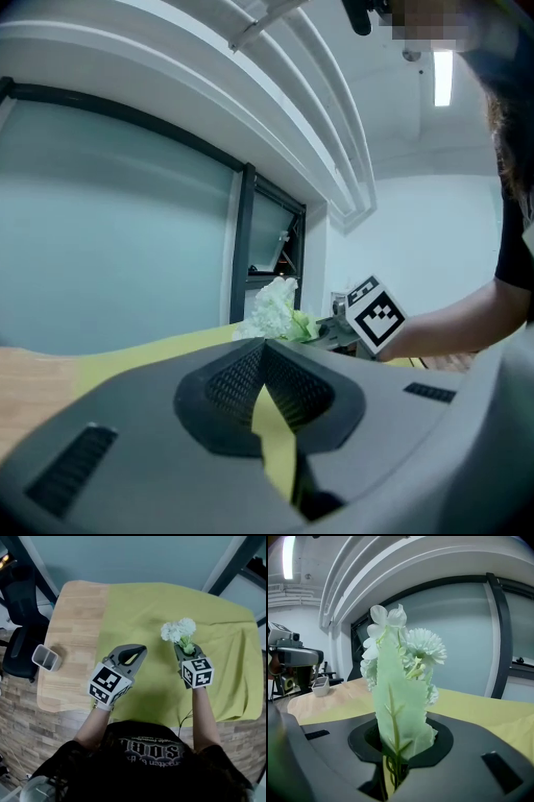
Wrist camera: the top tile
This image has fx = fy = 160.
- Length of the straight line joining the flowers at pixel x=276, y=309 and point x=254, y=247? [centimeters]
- approximately 129.1cm
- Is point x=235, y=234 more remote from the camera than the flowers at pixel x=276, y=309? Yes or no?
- yes
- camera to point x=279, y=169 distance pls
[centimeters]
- approximately 107.6cm
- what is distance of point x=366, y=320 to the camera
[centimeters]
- approximately 16.7cm
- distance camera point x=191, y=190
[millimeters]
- approximately 837mm
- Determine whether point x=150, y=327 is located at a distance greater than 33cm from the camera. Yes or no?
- yes
